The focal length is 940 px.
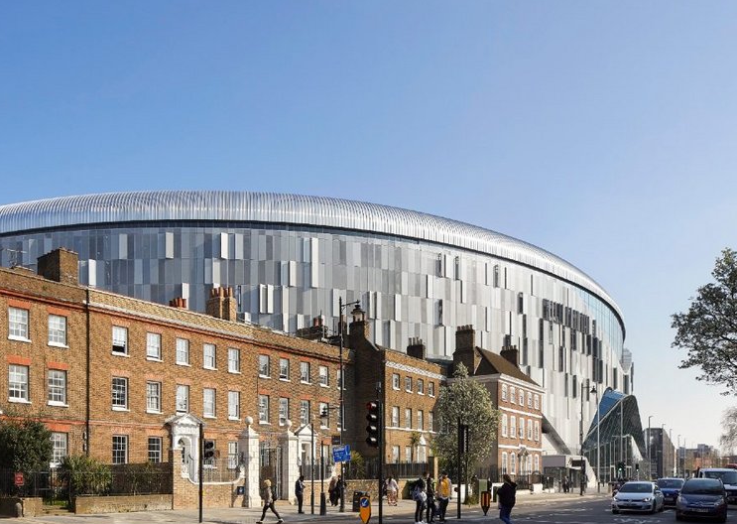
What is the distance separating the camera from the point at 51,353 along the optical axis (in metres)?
43.2

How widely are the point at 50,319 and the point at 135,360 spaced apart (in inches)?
229

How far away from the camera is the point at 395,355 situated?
7168cm

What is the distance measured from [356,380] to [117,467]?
29.6 m

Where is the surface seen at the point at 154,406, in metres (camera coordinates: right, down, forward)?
(-11.26, 7.59, 48.93)

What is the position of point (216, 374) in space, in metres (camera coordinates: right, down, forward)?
(-8.74, 6.49, 53.76)

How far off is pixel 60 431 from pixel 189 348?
1018 centimetres

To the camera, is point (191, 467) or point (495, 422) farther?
point (495, 422)

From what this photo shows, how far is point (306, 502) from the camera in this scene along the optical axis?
51.5 meters

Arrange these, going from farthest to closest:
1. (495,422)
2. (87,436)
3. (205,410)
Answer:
(495,422), (205,410), (87,436)

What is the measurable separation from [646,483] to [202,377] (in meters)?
24.0

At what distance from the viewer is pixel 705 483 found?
40279 mm

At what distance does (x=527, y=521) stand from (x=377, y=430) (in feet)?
30.1

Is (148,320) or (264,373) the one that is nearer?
(148,320)

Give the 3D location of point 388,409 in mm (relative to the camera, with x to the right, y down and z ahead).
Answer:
(1467, 10993, 70147)

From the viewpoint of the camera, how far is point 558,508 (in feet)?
173

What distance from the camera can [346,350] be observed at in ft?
228

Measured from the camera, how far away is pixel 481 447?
68038 millimetres

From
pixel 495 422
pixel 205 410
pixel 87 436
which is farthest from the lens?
pixel 495 422

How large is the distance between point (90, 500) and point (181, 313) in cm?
1502

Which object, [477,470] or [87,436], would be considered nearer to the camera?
[87,436]

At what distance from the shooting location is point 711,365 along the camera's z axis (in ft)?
148

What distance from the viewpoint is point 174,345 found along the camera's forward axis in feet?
166
